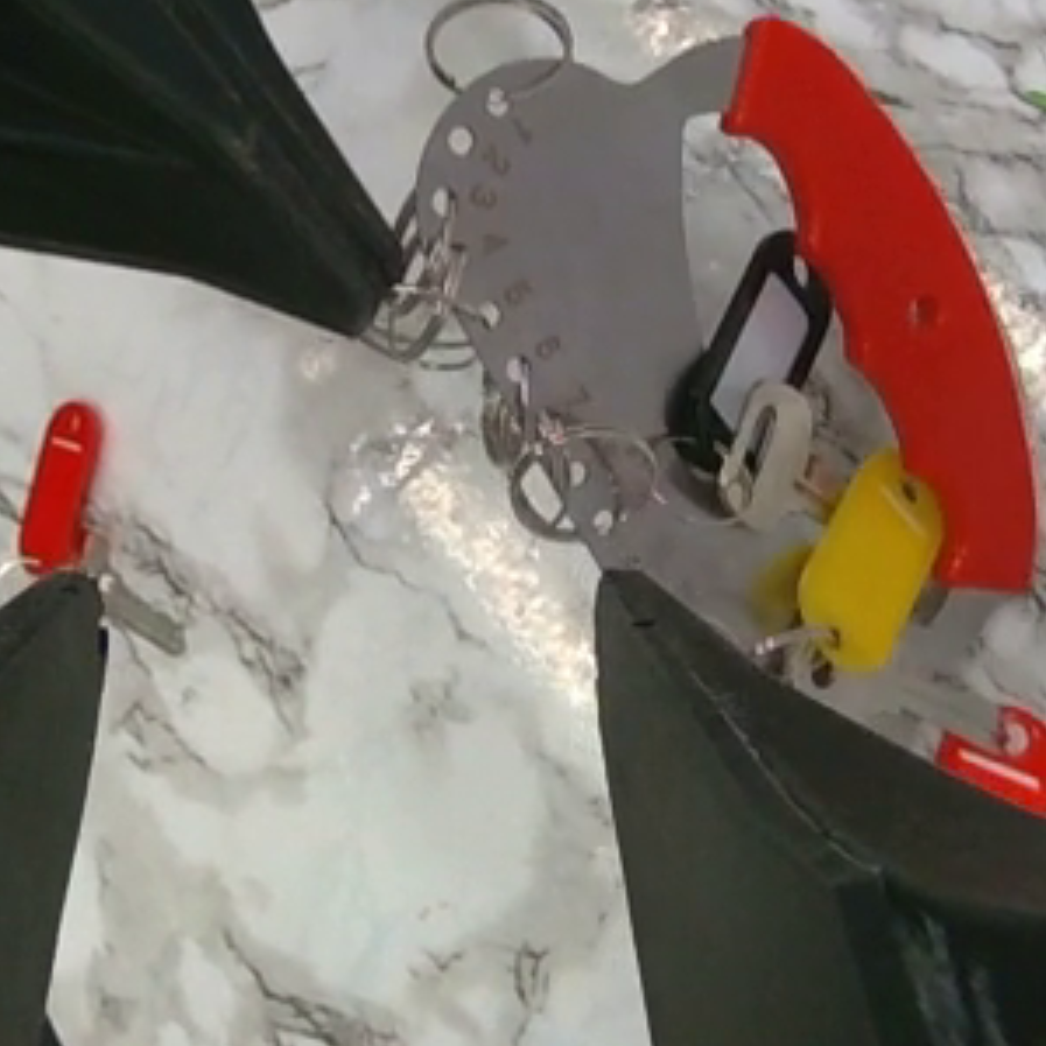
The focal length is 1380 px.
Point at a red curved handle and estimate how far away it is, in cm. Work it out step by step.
Pixel: (872, 229)
Edge pixels: (766, 18), (1031, 581)
Apparent size = sqrt((1031 - 766)**2 + (581 - 18)**2) = 622 px
Physical size ~ 10.9 cm
Depth = focal length * physical size / apparent size = 1380 * 10.9 / 622 = 24.2 cm
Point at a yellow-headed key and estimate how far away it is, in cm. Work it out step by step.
Pixel: (865, 571)
Edge pixels: (826, 654), (915, 476)
Apparent size = sqrt((915 - 826)**2 + (654 - 476)**2) = 199 px
Physical size ~ 3.5 cm
Depth = focal length * physical size / apparent size = 1380 * 3.5 / 199 = 24.3 cm
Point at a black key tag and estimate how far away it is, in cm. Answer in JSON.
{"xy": [774, 327], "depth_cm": 22.8}
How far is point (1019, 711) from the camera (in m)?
0.255
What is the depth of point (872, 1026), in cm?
6.2
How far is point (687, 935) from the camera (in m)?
0.103
